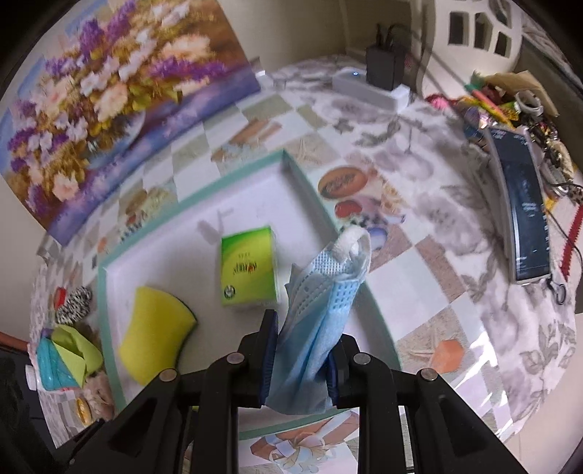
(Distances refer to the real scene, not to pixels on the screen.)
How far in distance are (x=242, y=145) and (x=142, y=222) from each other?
179 mm

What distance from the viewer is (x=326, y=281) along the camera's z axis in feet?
0.280

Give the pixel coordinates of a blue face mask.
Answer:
[321,310]

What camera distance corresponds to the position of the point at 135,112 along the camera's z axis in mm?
253

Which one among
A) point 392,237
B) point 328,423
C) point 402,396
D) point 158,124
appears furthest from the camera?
point 158,124

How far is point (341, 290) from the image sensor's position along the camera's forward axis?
0.258 feet

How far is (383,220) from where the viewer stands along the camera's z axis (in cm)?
19.5

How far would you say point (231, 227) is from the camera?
0.223 meters

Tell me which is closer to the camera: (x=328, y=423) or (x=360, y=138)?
(x=328, y=423)

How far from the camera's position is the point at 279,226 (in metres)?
0.212

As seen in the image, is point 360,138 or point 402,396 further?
point 360,138

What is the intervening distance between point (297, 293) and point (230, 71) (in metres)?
0.393

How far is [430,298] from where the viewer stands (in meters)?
0.162

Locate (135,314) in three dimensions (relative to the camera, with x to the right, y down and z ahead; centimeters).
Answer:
(-15.7, 5.7, 17.5)

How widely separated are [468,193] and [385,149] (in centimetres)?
10.7

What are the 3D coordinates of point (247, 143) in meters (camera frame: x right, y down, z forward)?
(-0.064, -0.150, 0.266)

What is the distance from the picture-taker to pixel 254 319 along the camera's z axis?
0.610 feet

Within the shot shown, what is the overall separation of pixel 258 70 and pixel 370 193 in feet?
1.150
